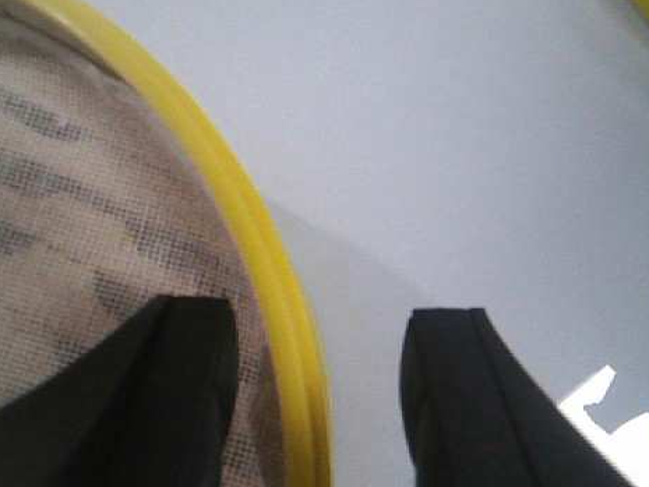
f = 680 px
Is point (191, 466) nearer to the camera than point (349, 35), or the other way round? point (191, 466)
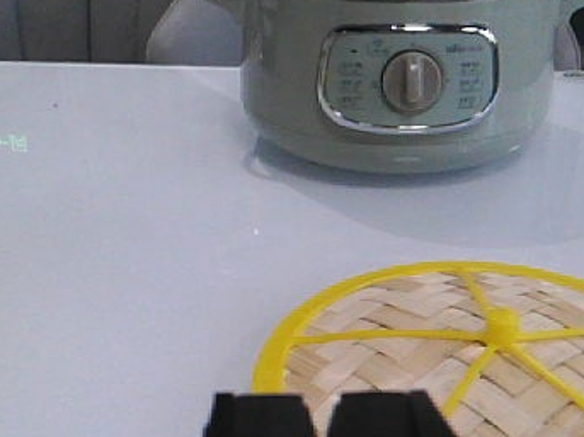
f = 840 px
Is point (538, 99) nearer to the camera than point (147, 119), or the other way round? point (538, 99)
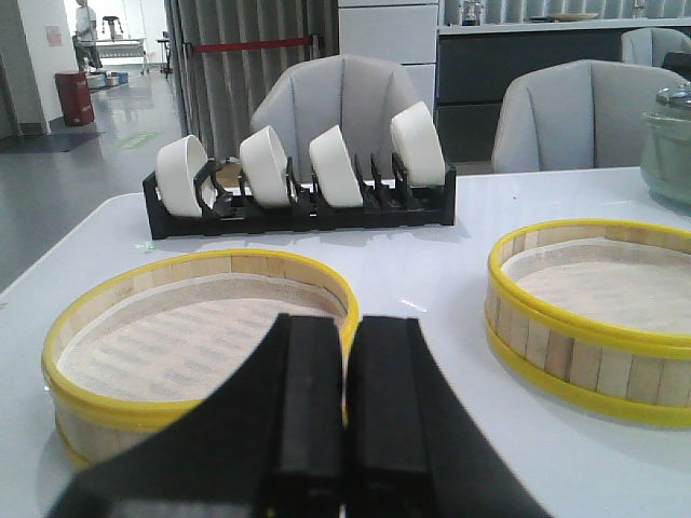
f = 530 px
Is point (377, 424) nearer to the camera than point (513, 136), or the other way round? point (377, 424)
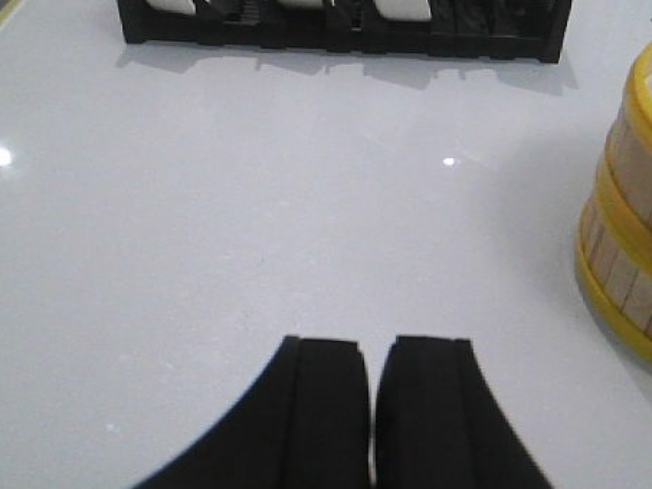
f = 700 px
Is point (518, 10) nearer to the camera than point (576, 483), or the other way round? point (576, 483)
